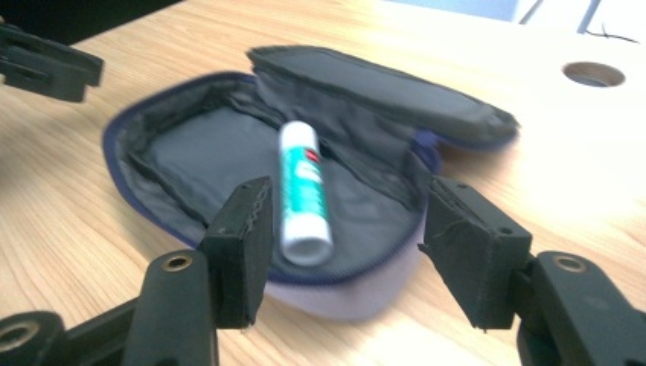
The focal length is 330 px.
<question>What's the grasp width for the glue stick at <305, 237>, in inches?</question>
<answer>About 0.9 in.</answer>
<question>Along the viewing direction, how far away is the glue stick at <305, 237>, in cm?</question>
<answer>It's 16.4 cm away.</answer>
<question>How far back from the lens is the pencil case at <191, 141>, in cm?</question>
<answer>I'd estimate 25.7 cm.</answer>
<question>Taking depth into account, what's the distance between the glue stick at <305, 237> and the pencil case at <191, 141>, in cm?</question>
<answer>Around 14.4 cm.</answer>
